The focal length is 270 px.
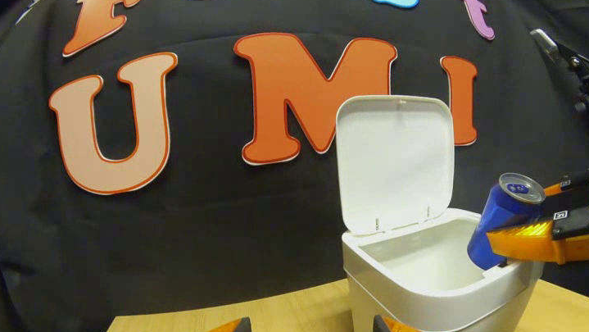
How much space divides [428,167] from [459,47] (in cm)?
40.9

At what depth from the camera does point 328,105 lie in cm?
41.7

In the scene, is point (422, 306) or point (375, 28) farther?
point (375, 28)

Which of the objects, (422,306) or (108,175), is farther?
(108,175)

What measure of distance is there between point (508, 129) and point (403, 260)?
1.574ft

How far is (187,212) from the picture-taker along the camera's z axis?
1.311ft

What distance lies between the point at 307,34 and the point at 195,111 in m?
0.231

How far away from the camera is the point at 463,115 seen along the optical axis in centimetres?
45.1

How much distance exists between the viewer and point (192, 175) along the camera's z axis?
1.297 ft

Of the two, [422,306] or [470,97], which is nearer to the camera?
[422,306]

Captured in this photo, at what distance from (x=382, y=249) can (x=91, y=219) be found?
47.6cm

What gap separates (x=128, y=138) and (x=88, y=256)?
10.69 inches

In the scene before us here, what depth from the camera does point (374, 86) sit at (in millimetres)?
425

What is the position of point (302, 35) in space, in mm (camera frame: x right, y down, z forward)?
(10, -251, 392)

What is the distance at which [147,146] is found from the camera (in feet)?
1.213

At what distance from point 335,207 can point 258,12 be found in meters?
0.415

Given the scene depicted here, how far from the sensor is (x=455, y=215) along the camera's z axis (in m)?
0.265

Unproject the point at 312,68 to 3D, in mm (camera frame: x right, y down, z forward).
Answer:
(27, -183, 403)

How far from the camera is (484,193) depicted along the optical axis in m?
0.464

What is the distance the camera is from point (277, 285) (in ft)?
1.495

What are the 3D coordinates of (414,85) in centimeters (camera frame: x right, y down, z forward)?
(22.0, -18.1, 43.9)
